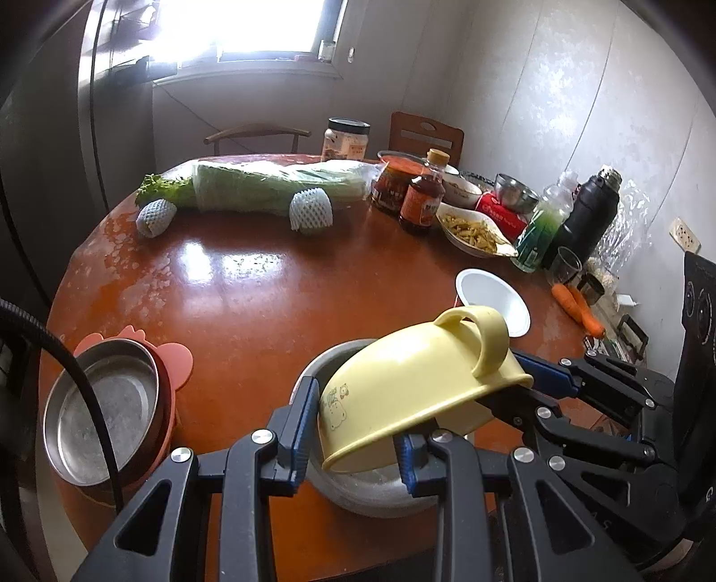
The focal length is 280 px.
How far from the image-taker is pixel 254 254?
34.4cm

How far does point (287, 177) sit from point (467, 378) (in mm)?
392

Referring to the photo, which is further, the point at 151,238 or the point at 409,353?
the point at 151,238

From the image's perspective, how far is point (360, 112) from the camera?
3.733 ft

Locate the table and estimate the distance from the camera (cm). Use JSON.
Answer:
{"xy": [250, 286], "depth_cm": 30.6}

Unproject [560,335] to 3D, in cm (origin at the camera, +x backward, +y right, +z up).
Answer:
(-37.3, 35.0, -3.8)

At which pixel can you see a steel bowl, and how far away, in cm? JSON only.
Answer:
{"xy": [371, 488], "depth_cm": 18.3}

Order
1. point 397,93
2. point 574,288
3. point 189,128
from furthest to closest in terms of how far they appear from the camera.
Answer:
point 397,93 → point 189,128 → point 574,288

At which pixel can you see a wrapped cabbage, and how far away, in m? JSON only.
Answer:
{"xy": [268, 188], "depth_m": 0.362}

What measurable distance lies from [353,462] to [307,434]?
0.175 ft

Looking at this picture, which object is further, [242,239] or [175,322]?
[242,239]

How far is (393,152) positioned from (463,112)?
0.926 meters

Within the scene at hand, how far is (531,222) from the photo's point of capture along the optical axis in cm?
42.7

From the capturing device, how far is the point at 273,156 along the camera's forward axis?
628 millimetres

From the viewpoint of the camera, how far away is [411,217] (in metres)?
0.442

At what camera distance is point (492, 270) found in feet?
1.475

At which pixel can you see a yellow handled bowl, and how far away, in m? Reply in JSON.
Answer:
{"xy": [416, 385], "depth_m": 0.087}

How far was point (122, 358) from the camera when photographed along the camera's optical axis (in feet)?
0.574

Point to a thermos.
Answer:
(586, 210)

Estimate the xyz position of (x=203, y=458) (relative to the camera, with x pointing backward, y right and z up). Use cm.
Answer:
(-6.8, -4.8, -4.6)

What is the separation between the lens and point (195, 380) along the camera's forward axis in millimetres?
217

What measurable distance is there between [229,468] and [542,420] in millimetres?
114

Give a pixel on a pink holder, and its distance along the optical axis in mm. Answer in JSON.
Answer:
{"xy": [176, 364], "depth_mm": 171}
